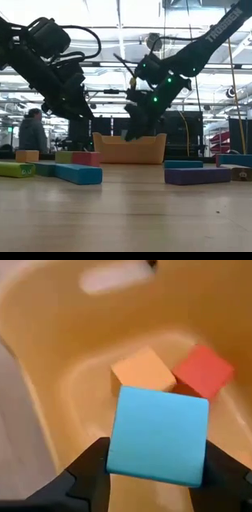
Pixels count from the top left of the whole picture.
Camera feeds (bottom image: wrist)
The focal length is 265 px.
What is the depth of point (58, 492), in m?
0.063
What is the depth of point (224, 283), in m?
0.160
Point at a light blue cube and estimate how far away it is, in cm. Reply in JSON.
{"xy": [157, 435], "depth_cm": 8.3}
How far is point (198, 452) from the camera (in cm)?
8.2
